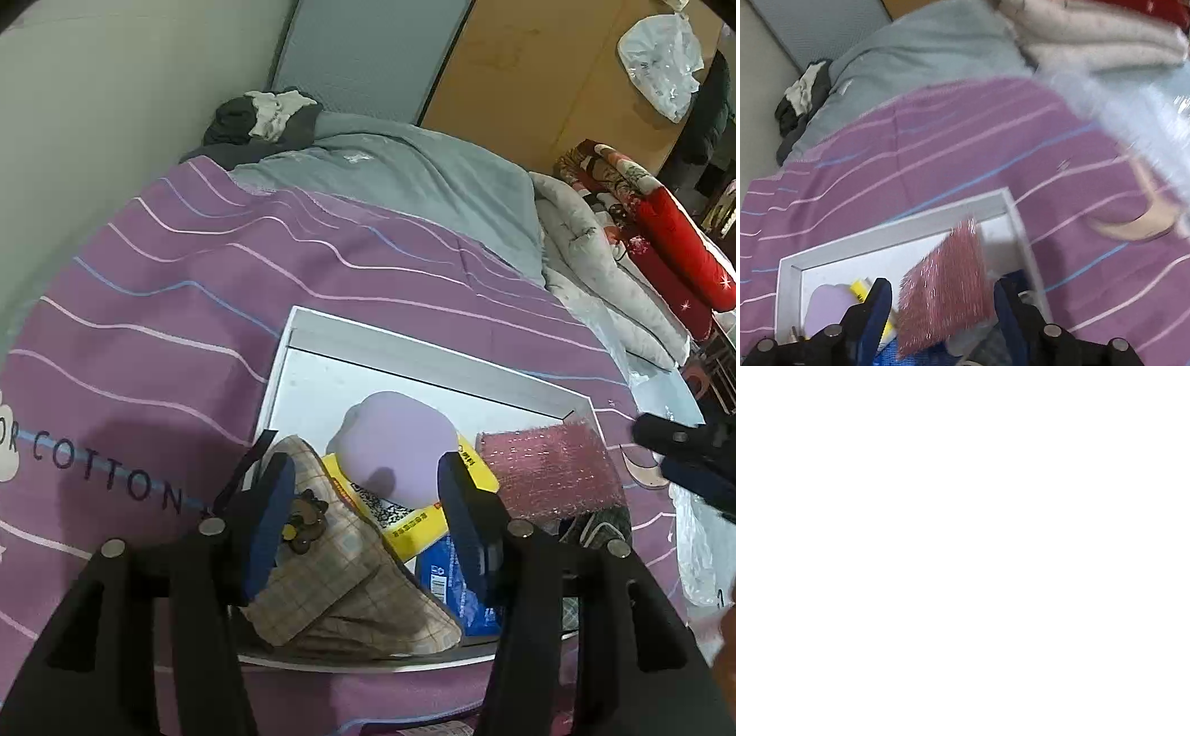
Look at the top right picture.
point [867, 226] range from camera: 22.7cm
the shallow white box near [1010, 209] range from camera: 19.2cm
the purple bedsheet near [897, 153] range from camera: 27.3cm
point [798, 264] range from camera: 21.8cm
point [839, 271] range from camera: 22.1cm
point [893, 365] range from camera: 15.4cm
